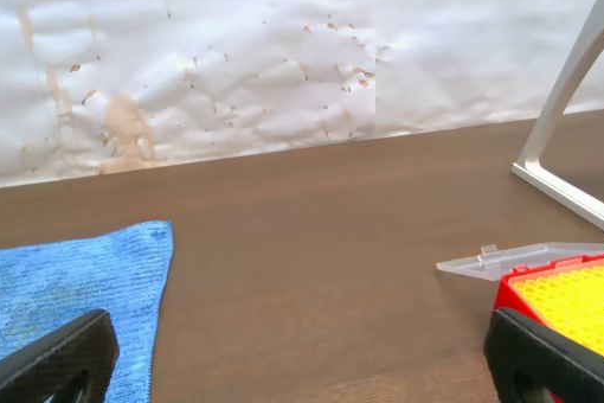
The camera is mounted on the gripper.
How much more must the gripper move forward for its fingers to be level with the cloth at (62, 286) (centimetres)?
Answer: 20 cm forward.
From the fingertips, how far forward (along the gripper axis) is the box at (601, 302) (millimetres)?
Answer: 130 mm more.
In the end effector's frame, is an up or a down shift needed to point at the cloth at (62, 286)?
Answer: It's down in the gripper's frame.
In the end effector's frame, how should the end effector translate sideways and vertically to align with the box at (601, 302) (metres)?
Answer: Move the gripper 0.19 m right and 0.10 m down.
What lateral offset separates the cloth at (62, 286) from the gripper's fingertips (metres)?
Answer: I'd say 0.23 m left.
